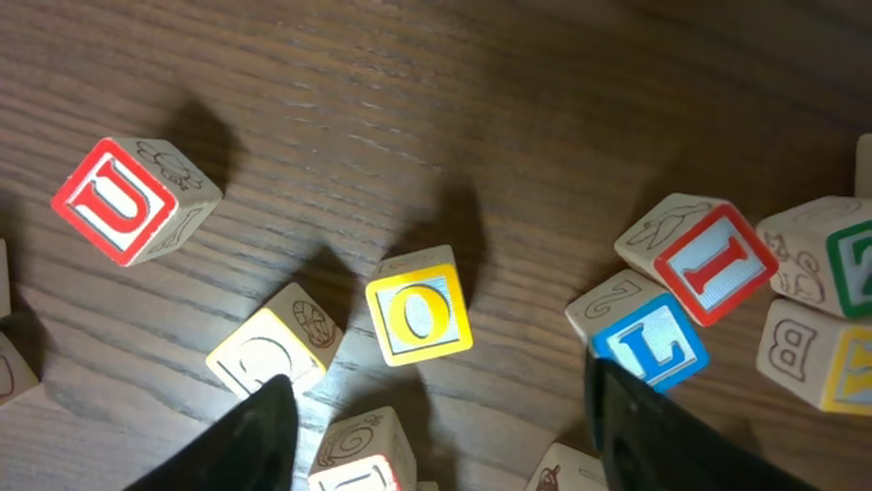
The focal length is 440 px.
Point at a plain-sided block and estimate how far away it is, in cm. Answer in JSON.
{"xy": [138, 197], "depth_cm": 13.5}
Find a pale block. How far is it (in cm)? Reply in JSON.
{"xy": [628, 318], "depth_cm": 14.2}
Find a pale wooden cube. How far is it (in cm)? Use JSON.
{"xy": [286, 341], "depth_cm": 14.4}
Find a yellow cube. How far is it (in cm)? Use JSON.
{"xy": [416, 302], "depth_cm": 14.2}
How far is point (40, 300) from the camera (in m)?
0.173
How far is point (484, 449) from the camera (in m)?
0.186
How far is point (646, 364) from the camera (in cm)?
14.5
